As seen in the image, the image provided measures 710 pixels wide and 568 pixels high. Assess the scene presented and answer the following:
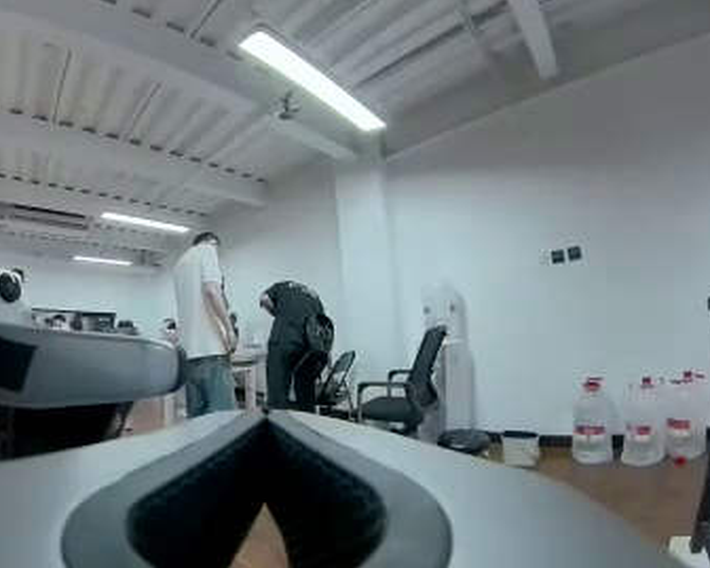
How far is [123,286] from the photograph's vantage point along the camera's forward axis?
3958 mm

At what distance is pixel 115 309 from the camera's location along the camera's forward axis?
3.847 m

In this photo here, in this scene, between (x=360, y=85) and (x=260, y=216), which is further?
(x=260, y=216)

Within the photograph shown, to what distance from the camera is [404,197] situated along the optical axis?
2726mm

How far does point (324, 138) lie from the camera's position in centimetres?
246.7

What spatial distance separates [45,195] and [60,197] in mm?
196

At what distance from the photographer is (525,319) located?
7.275 ft

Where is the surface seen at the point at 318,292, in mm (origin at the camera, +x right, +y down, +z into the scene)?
(-371, 89, 3262)

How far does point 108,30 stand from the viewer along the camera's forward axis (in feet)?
3.525

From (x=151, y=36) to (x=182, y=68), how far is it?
0.278 m

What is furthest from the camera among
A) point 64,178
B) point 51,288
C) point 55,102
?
point 51,288

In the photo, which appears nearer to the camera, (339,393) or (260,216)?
(339,393)

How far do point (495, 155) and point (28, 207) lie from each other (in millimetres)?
5349

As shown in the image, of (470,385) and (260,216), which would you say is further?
(260,216)

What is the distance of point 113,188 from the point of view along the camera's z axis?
325.4cm

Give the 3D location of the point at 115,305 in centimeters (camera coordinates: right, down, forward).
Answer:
(-349.9, 37.9, 384.8)

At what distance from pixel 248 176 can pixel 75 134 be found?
202.8 centimetres

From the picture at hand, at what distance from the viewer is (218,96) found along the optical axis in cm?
178.0

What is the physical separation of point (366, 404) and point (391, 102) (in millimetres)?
2409

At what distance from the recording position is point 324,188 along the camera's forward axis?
327.1 cm

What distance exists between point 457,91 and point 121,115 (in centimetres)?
287.7

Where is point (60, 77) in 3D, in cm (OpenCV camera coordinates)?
(-209.2, -155.5, 141.1)

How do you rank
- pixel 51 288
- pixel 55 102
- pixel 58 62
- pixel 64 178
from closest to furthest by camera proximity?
pixel 58 62 → pixel 55 102 → pixel 64 178 → pixel 51 288
